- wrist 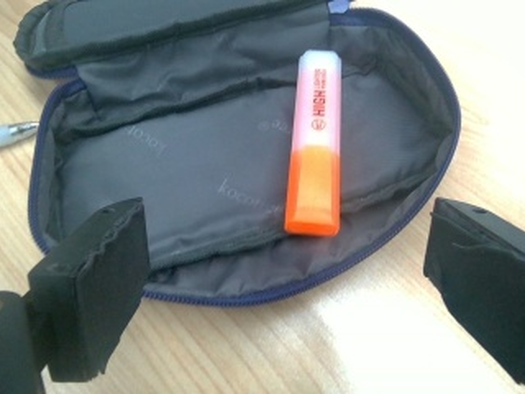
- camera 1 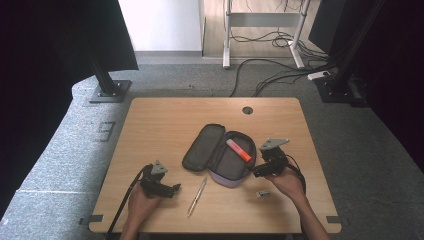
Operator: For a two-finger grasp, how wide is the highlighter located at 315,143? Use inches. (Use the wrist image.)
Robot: 0.9 inches
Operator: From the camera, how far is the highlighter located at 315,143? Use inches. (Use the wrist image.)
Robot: 6.9 inches
